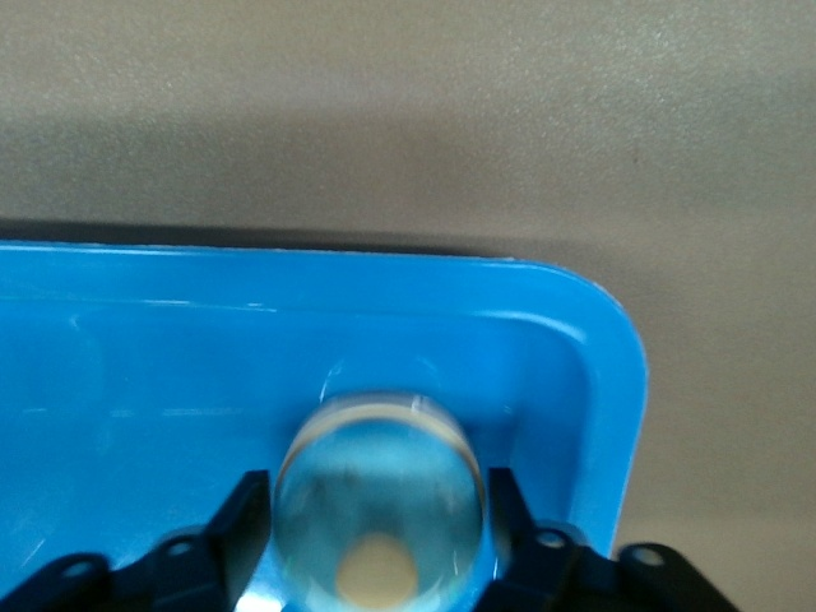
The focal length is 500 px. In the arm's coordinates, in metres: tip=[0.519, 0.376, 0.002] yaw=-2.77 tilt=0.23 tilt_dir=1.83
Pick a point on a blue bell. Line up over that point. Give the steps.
Blue bell: pixel (380, 504)
Spot straight below the gripper: (379, 479)
Error right in the picture: about 0.003 m
Error up in the picture: about 0.025 m (measured in the arm's xy plane; from this camera angle, the point appears below the landing spot)
Picture right, in the arm's axes = (cos(yaw), sin(yaw)) = (cos(-2.77), sin(-2.77)) = (-0.932, -0.363)
Picture up, in the arm's axes = (-sin(yaw), cos(yaw)) = (0.363, -0.932)
Move = error right * picture right + error up * picture up = 0.003 * (-0.932, -0.363) + 0.025 * (0.363, -0.932) = (0.006, -0.024) m
Target = tip + move = (0.519, 0.376) + (0.006, -0.024) = (0.525, 0.352) m
Distance to move = sqrt(0.006^2 + (-0.024)^2) = 0.025 m
Lined up already (within 0.02 m)? 0.025 >= 0.02, so no
